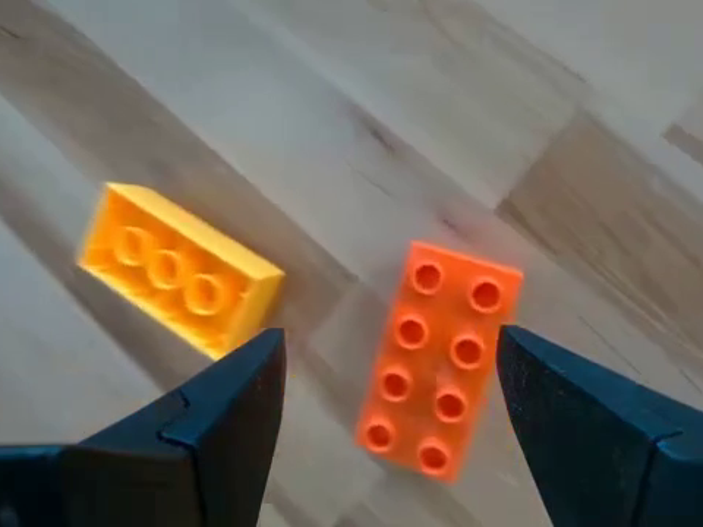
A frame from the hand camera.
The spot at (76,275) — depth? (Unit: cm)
The spot at (76,275) sits about 19.4 centimetres away.

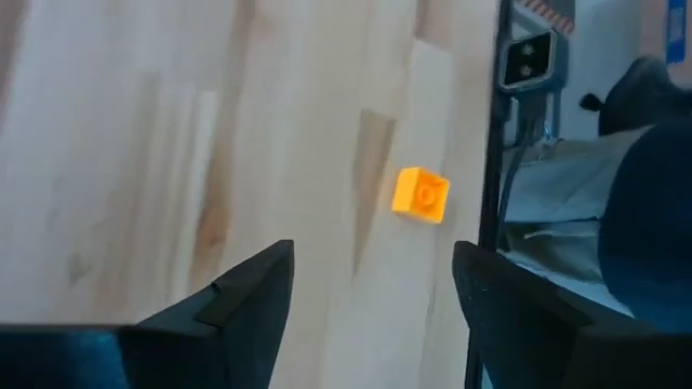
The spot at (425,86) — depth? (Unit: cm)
The spot at (425,86) sits about 28.2 centimetres away.

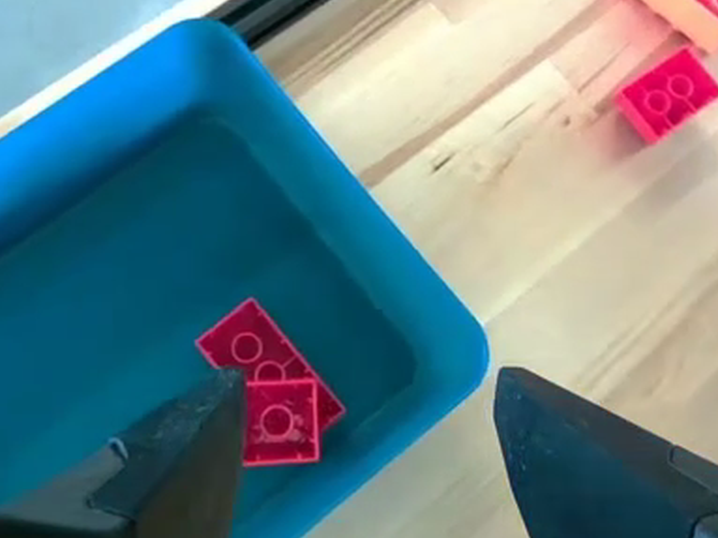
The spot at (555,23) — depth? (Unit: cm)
The spot at (555,23) sits about 34.3 centimetres away.

